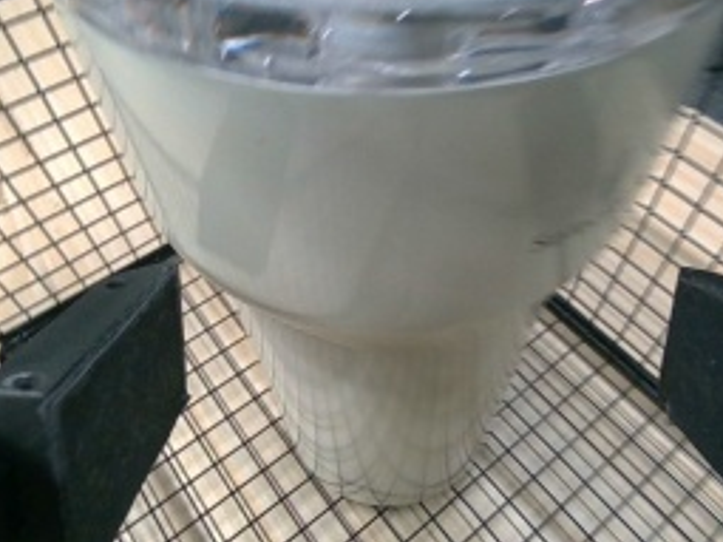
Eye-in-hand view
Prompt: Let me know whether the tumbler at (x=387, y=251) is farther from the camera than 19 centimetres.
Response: no

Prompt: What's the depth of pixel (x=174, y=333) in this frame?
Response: approximately 9.4 centimetres

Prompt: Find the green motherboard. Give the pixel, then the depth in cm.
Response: not found

